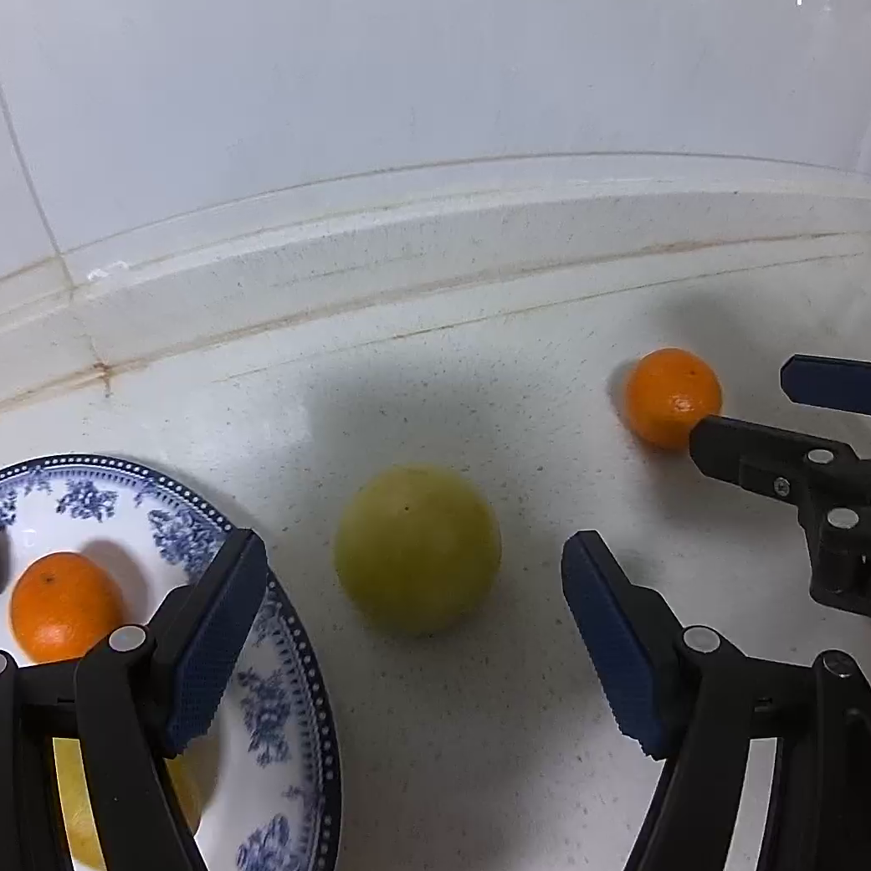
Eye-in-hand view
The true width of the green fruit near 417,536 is 4.5 cm.
